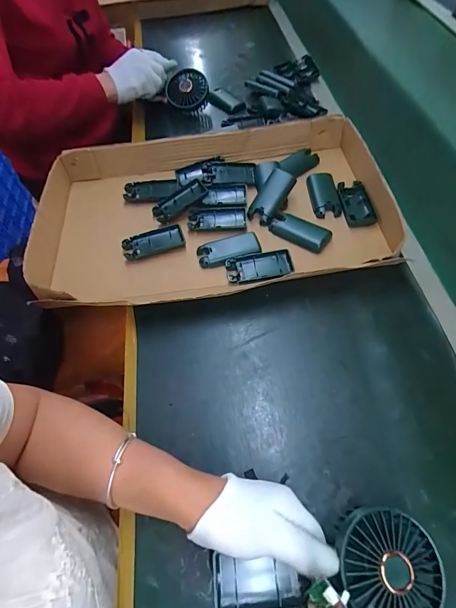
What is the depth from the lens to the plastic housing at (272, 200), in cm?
53.9
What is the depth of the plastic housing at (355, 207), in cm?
54.1
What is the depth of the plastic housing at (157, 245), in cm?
52.5
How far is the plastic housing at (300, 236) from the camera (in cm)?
51.4
